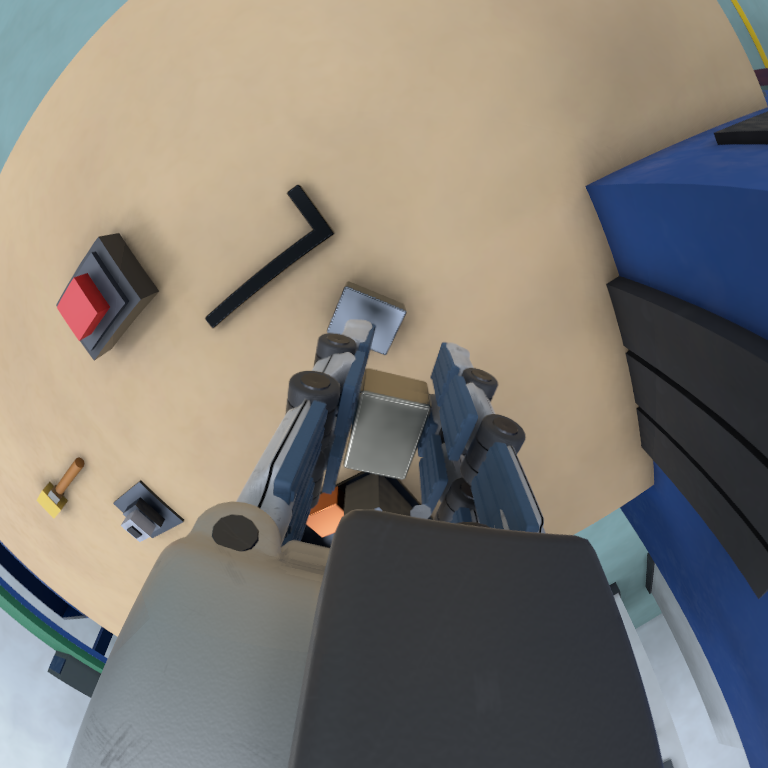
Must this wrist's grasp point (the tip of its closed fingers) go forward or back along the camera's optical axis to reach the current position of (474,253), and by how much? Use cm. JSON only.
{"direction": "forward", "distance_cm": 13.5}

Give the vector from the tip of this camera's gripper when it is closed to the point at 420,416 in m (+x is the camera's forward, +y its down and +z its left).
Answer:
(0.000, 0.008, -0.011)

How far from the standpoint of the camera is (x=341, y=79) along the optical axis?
0.21m

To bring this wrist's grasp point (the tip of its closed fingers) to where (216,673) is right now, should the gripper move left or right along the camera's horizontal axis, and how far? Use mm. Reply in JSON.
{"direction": "left", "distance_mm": 25}

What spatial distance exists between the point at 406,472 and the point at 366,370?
53 mm

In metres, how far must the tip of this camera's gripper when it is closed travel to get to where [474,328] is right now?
0.19

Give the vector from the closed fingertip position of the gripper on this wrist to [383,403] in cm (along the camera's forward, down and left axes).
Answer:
(-0.3, 0.2, 0.5)

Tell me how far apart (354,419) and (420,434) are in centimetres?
3.0

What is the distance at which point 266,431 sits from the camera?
14.27 inches

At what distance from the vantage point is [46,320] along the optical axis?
28.7cm

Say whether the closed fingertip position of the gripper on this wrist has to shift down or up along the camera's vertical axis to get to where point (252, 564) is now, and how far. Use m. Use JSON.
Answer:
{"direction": "down", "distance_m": 0.020}

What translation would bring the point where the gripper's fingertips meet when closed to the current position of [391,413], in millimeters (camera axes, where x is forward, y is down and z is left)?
(-1, 7, 2)

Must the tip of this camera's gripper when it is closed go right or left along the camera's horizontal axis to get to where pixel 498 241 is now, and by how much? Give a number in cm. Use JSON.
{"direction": "right", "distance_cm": 9.7}

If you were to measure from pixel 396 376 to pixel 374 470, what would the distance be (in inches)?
1.83

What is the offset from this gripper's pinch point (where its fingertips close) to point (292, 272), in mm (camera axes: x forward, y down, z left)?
(139, -105, 86)

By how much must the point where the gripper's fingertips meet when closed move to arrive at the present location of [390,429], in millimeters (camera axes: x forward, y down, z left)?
(3, 14, 2)

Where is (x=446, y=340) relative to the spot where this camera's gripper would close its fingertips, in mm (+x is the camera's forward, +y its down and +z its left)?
(172, -47, -54)

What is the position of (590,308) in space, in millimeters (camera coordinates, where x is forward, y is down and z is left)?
(307, -78, -212)

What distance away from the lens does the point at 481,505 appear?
9.0 cm

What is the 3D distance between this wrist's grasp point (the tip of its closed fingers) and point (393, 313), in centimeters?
14.7
